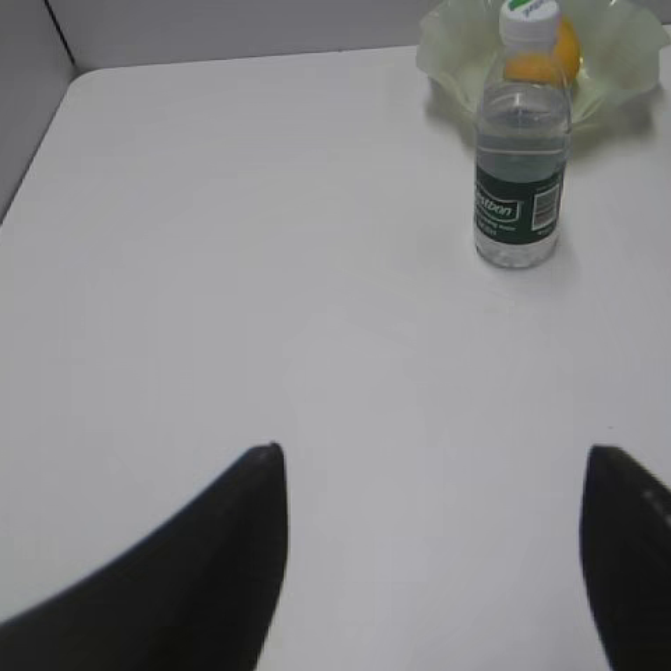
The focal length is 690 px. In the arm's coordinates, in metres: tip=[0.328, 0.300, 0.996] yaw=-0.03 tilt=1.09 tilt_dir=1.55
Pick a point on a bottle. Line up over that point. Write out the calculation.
Bottle: at (523, 154)
Going straight down, the gripper lands: below the image
Offset right in the image ≈ 0.057 m
Offset up in the image ≈ 0.286 m
Image right, in the arm's axes = (cos(yaw), sin(yaw)) = (cos(-0.03), sin(-0.03)) = (1.000, -0.030)
Image up, in the arm's axes = (-sin(yaw), cos(yaw)) = (0.030, 1.000)
Move = offset right × image right + offset up × image up = 0.057 × (1.000, -0.030) + 0.286 × (0.030, 1.000) = (0.066, 0.284) m
Target = tip + move = (0.328, 0.300) + (0.066, 0.284) = (0.394, 0.584) m
Length of the move = √(0.066² + 0.284²) = 0.292 m
Lined up before moving (within 0.02 m)? 0.292 ≥ 0.02, so no
